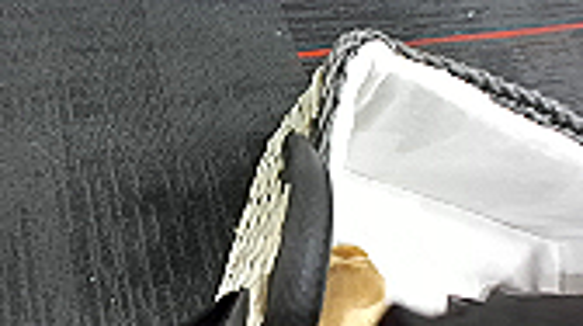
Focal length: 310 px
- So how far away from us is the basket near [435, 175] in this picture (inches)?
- It's about 11 inches away.
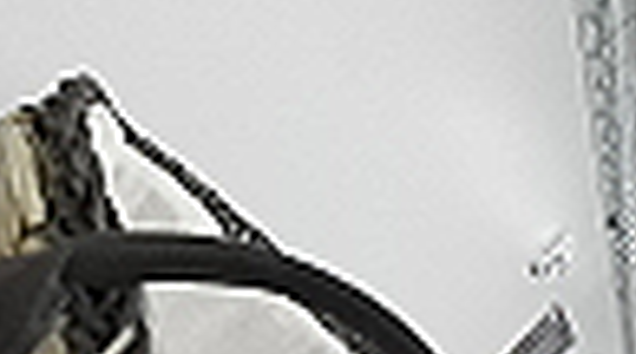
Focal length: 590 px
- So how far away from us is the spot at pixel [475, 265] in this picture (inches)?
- It's about 45 inches away.
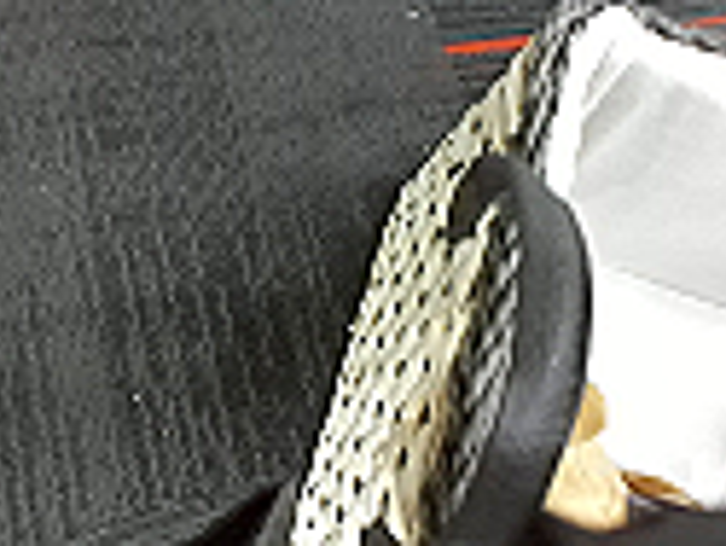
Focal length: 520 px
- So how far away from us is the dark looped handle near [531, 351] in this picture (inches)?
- It's about 4 inches away.
